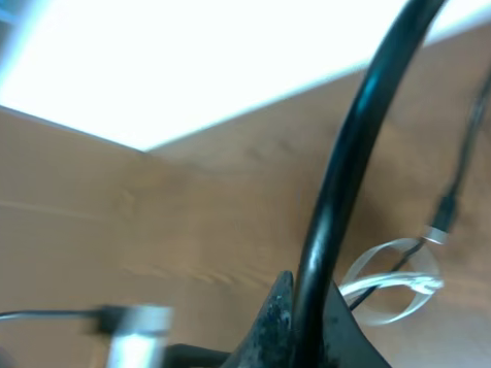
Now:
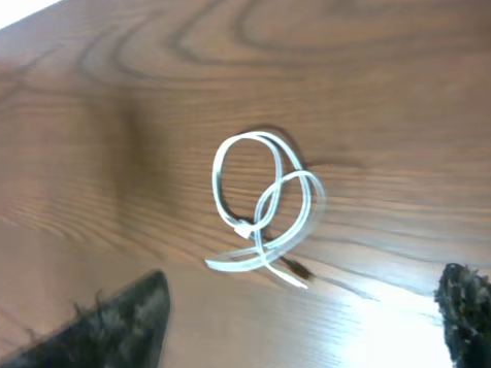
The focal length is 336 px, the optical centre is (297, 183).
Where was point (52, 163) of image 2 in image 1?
[214, 222]
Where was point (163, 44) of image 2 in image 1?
[329, 134]
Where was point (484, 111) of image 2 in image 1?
out of view
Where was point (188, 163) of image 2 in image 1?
hidden
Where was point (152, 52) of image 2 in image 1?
[319, 139]
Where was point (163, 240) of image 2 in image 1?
hidden
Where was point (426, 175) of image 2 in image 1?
out of view
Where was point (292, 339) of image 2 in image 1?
[441, 355]
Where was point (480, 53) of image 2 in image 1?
out of view
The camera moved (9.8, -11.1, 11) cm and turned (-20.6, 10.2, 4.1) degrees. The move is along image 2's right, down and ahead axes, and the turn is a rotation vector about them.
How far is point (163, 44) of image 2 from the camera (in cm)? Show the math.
Match in image 1: (329, 134)
Lens distortion: small
Corrected for the turn = (329, 134) rotated by (20.6, -10.2, -4.1) degrees = (260, -3)
Parallax in x = 260 - 163 = 97 px
Pixels from centre = 260 - 297 = -37 px
Depth = (focal length * move right - pixels from centre * move ahead) / parallax = (336 * 9.8 - (-37) * 11) / 97 = (3292.8 - (-407)) / 97 = 3699.8 / 97 = 38.1 cm
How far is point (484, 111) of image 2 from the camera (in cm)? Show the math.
Match in image 1: out of view, so can't triangulate
Estimated depth: about 22.1 cm
